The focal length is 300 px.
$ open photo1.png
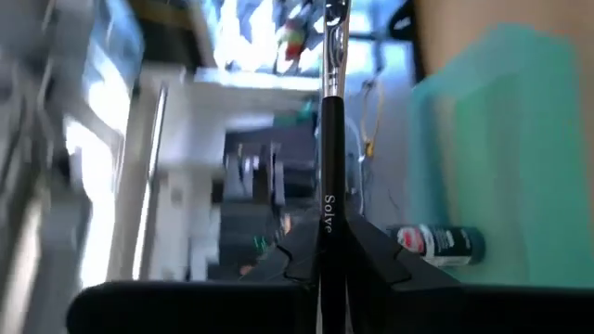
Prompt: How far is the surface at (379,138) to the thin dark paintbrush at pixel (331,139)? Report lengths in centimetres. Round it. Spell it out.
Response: Two hundred eighty centimetres.

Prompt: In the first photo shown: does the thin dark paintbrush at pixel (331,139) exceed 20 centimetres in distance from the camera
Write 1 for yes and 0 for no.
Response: 0

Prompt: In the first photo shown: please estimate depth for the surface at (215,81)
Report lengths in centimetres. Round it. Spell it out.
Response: Four hundred fifty-four centimetres.

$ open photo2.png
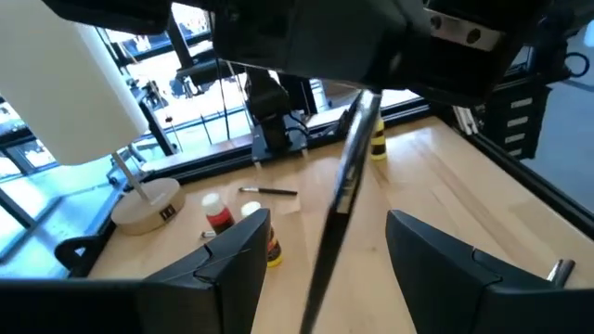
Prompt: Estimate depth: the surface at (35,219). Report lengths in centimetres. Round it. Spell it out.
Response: Two hundred fifty-two centimetres.

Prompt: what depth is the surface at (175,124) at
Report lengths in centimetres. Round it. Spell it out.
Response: Two hundred sixty-two centimetres.

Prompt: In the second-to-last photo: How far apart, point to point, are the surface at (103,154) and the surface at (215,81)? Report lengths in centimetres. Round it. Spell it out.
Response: One hundred ninety-five centimetres.

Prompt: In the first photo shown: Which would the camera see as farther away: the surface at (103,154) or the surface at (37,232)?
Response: The surface at (103,154).

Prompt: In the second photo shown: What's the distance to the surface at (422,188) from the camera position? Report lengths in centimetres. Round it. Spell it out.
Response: Forty-eight centimetres.

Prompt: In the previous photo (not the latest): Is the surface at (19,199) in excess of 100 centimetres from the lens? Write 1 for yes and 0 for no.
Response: 1

